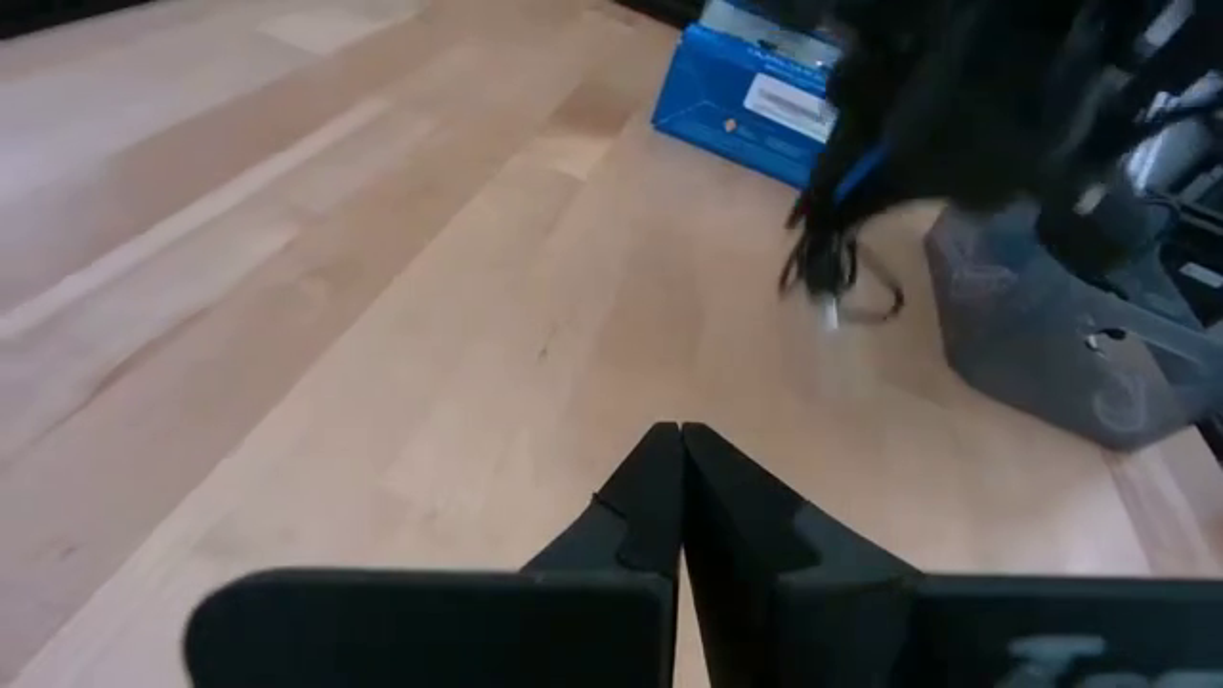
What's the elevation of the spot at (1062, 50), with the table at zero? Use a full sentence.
The spot at (1062, 50) is 16.7 cm above the table.

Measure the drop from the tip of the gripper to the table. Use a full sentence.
To bring its tips level with the table, the hand must descend 10.8 cm.

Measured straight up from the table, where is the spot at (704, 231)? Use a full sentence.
Relative to the table, the height of the spot at (704, 231) is 0.0 cm.

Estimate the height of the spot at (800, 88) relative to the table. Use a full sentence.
Relative to the table, the height of the spot at (800, 88) is 6.4 cm.

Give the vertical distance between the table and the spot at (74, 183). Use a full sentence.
Measured up from the table, the spot at (74, 183) is at 0.0 cm.

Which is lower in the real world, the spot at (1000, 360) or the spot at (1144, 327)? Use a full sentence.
Of the spot at (1000, 360) and the spot at (1144, 327), the spot at (1000, 360) is lower.

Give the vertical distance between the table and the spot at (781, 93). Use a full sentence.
Relative to the table, the height of the spot at (781, 93) is 5.6 cm.

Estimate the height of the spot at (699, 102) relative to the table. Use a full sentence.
The spot at (699, 102) is 3.0 cm above the table.

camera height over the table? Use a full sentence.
The lens's height over the table is 19.3 cm.

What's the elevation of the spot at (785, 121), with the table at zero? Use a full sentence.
The spot at (785, 121) is 4.0 cm above the table.

